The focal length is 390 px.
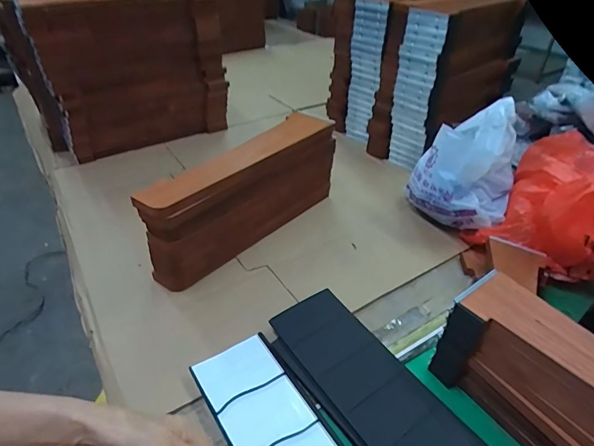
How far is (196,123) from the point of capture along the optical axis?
0.976 meters

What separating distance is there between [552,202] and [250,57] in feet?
4.762

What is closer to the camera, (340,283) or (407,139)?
(340,283)

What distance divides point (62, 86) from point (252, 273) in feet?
1.966

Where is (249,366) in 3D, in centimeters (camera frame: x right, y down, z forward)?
(-5.6, 16.9, 46.5)

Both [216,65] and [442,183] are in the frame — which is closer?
[442,183]

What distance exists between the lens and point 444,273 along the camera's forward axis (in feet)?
2.031

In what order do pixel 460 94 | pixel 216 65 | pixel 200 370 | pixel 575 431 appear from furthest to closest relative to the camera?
pixel 216 65
pixel 460 94
pixel 200 370
pixel 575 431

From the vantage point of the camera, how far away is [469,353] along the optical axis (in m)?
0.429

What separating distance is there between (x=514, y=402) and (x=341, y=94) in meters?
0.759

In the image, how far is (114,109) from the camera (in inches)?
32.46

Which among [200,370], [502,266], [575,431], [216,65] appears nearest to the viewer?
[575,431]

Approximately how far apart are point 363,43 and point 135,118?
53.1 cm

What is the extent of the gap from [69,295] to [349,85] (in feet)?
4.228

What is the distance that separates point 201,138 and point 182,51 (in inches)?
8.10

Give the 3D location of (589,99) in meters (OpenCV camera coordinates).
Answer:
(0.462, -0.194, 0.622)

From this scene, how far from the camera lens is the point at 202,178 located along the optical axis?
0.505 m

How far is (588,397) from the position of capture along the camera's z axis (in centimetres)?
33.8

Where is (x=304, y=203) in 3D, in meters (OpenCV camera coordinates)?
(0.014, -0.036, 0.719)

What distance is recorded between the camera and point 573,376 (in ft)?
1.126

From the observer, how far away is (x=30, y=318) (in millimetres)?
1397

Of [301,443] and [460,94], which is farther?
[460,94]

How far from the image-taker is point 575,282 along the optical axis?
580 millimetres
